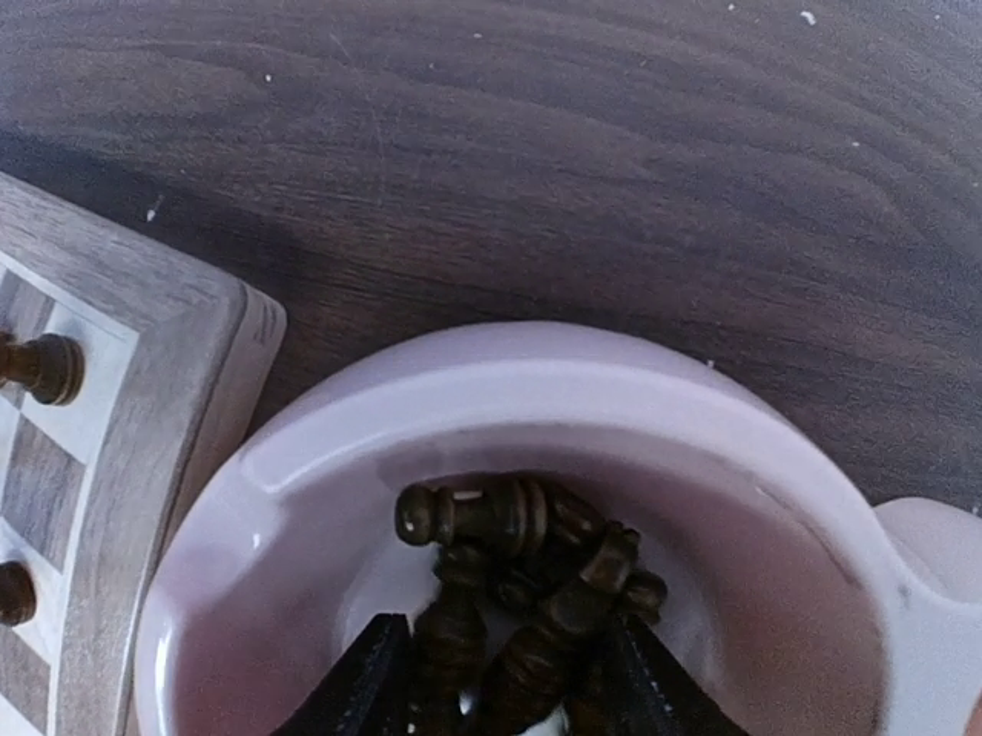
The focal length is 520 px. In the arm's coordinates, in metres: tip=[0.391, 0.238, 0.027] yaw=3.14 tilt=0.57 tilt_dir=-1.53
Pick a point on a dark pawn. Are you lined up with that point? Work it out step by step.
Dark pawn: at (451, 632)
Where the gripper would land: (506, 641)
Offset right in the image ≈ -0.011 m
Offset up in the image ≈ 0.002 m
Image right, in the arm's axes = (cos(yaw), sin(yaw)) = (cos(3.14), sin(3.14)) = (-1.000, 0.002)
Image up, in the arm's axes = (-sin(yaw), cos(yaw)) = (-0.002, -1.000)
Move = offset right · image right + offset up · image up = -0.011 · (-1.000, 0.002) + 0.002 · (-0.002, -1.000) = (0.011, -0.002) m
Target = tip + move = (0.391, 0.238) + (0.011, -0.002) = (0.402, 0.236) m
Length of the move = √(0.011² + (-0.002)²) = 0.011 m
Lined up (within 0.02 m)? 0.011 < 0.02, so yes
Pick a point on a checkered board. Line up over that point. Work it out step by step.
Checkered board: at (103, 471)
Where the gripper would land: (506, 641)
Offset right in the image ≈ -0.089 m
Offset up in the image ≈ 0.031 m
Image right, in the arm's axes = (cos(yaw), sin(yaw)) = (cos(3.14), sin(3.14)) = (-1.000, 0.002)
Image up, in the arm's axes = (-sin(yaw), cos(yaw)) = (-0.002, -1.000)
Move = offset right · image right + offset up · image up = -0.089 · (-1.000, 0.002) + 0.031 · (-0.002, -1.000) = (0.089, -0.031) m
Target = tip + move = (0.391, 0.238) + (0.089, -0.031) = (0.480, 0.207) m
Length of the move = √(0.089² + (-0.031)²) = 0.094 m
Lined up before the move (within 0.02 m)? 0.094 ≥ 0.02, so no
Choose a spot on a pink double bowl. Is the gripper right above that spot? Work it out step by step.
Pink double bowl: at (823, 612)
Where the gripper would land: (506, 641)
Offset right in the image ≈ 0.055 m
Offset up in the image ≈ 0.007 m
Image right, in the arm's axes = (cos(yaw), sin(yaw)) = (cos(3.14), sin(3.14)) = (-1.000, 0.002)
Image up, in the arm's axes = (-sin(yaw), cos(yaw)) = (-0.002, -1.000)
Move = offset right · image right + offset up · image up = 0.055 · (-1.000, 0.002) + 0.007 · (-0.002, -1.000) = (-0.055, -0.007) m
Target = tip + move = (0.391, 0.238) + (-0.055, -0.007) = (0.336, 0.231) m
Length of the move = √((-0.055)² + (-0.007)²) = 0.055 m
Lined up (within 0.02 m)? 0.055 ≥ 0.02, so no
